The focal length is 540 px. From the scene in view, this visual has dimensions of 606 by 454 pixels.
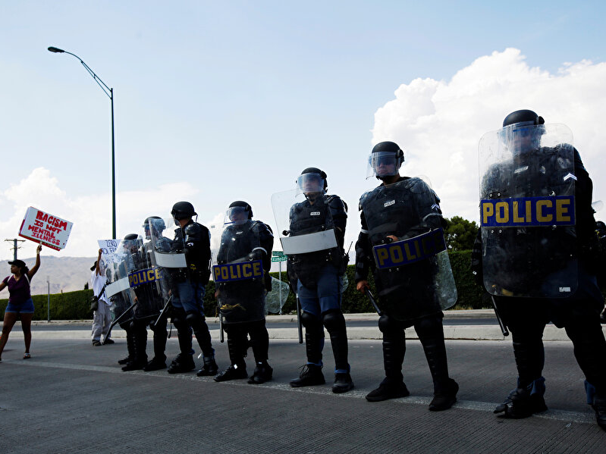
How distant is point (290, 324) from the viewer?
17.2 metres

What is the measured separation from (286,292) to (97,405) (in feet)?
9.19

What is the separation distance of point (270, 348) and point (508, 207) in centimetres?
619

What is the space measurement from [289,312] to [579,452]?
19.0 m

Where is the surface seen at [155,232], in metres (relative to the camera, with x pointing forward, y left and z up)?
(6.94, 1.90, -0.07)

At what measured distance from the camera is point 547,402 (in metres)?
3.82

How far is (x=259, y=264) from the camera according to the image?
18.6 ft

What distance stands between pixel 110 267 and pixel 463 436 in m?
6.03

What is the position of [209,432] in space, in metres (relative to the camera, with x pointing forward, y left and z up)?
(3.66, 0.63, -1.39)

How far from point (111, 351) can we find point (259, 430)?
7271mm

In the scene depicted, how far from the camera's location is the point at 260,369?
545cm

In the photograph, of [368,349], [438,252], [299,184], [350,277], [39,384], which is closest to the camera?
[438,252]

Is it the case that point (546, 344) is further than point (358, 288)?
Yes

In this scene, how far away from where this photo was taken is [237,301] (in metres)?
5.65

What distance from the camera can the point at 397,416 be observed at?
12.1ft

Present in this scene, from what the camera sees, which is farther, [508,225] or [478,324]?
[478,324]

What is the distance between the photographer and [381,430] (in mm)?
3366

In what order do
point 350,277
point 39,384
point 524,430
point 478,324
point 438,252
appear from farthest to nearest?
point 350,277 > point 478,324 > point 39,384 > point 438,252 > point 524,430

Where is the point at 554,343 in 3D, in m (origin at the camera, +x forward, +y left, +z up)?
(7.06, -3.30, -1.53)

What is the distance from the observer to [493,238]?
137 inches

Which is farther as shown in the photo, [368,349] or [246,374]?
[368,349]

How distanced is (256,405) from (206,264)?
7.67ft

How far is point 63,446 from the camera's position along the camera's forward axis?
3.55m
